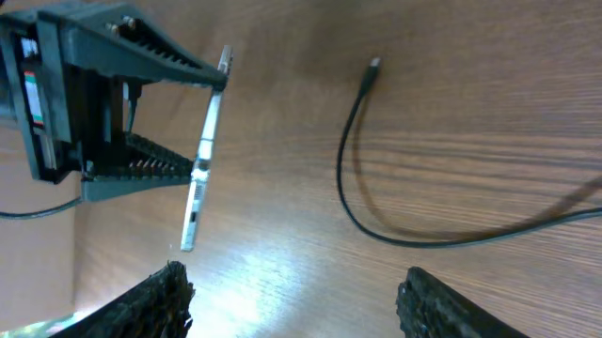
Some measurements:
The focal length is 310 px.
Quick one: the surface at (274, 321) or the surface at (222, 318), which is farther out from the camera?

The surface at (222, 318).

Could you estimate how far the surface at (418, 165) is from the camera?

23.4 centimetres.

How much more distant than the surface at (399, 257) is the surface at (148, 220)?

26.9 centimetres.

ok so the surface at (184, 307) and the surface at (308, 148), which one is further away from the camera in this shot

The surface at (308, 148).

